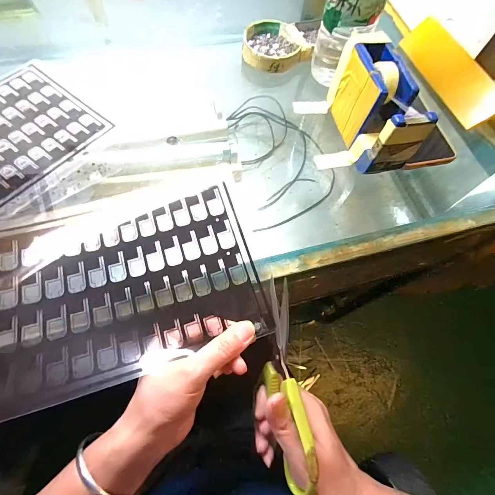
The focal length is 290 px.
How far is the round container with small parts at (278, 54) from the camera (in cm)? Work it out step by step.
Opposite edges: (242, 47), (303, 47)
Real span ≈ 8.6 cm
Apparent span = 303 - 242 = 61 px
Distance = focal length * real span / apparent span = 290 * 8.6 / 61 = 40.9 cm
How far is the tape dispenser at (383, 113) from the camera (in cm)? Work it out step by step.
Opposite edges: (348, 53), (411, 157)
Real span ≈ 13.4 cm
Apparent span = sqrt((411 - 348)^2 + (157 - 53)^2) = 122 px
Distance = focal length * real span / apparent span = 290 * 13.4 / 122 = 31.9 cm
